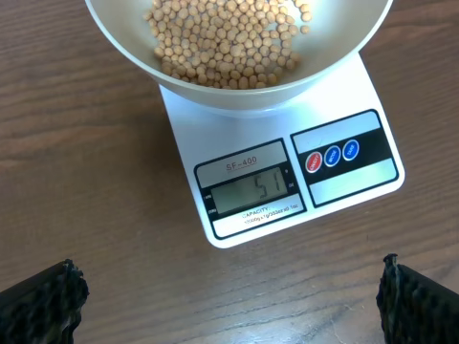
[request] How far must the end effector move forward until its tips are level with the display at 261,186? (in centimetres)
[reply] 12.3 cm
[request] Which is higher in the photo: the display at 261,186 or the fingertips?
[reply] the display at 261,186
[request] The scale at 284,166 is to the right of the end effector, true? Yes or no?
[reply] yes
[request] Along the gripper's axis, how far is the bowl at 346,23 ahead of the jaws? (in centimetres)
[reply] 14.8 cm
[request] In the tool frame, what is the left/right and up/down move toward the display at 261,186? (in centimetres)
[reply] 2.1 cm right, 3.4 cm down
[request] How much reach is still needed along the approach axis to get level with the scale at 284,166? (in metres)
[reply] 0.131 m
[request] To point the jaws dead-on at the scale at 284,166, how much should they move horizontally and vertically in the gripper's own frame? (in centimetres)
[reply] 3.7 cm right, 2.2 cm down
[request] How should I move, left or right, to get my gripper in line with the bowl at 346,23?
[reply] right
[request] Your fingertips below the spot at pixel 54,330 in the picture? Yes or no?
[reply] no
